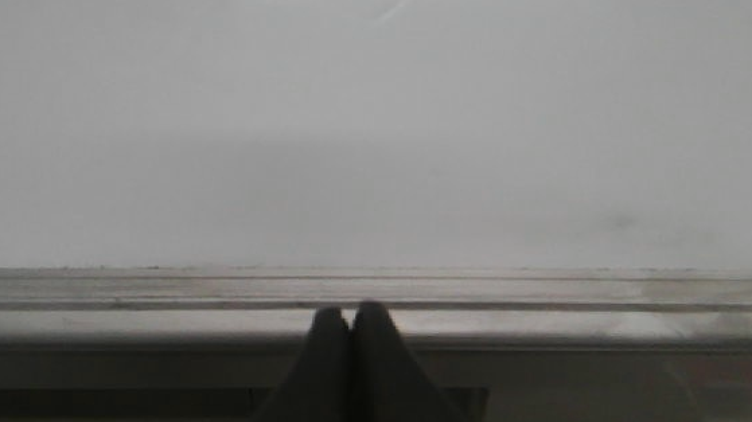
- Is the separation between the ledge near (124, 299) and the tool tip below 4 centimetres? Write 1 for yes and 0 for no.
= 0
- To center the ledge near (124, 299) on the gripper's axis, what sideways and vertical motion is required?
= left 6.1 centimetres / down 2.0 centimetres
